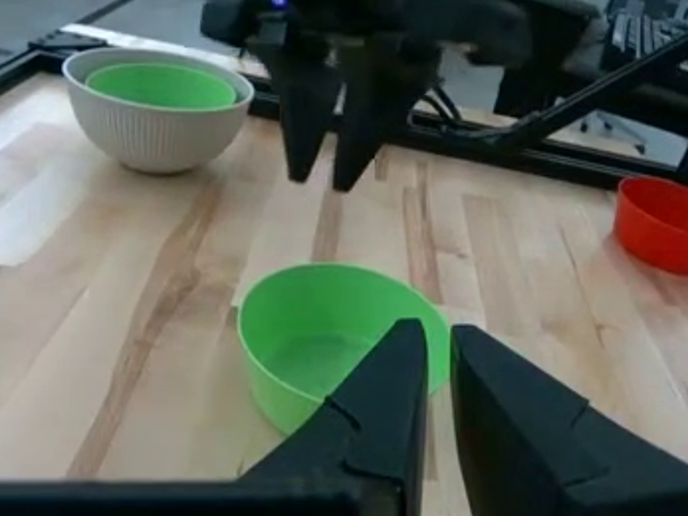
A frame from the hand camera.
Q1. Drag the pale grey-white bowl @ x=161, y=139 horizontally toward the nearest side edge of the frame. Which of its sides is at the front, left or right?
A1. left

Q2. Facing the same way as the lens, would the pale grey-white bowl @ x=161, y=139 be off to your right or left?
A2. left

